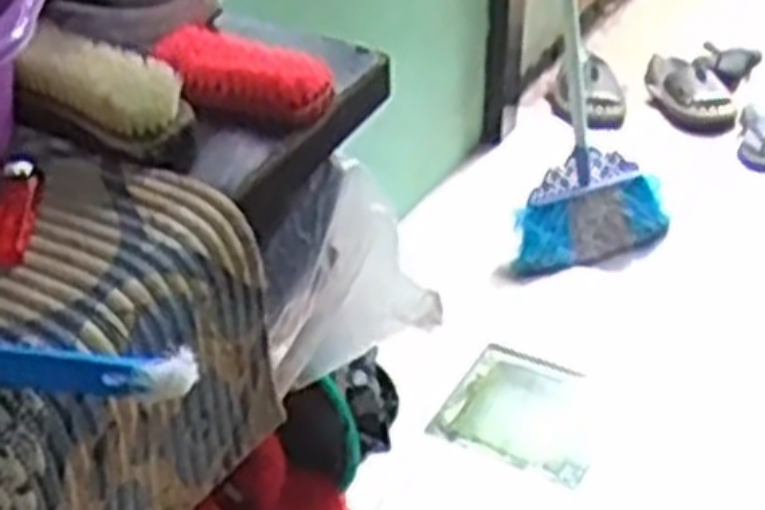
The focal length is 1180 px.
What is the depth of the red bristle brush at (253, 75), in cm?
72.5
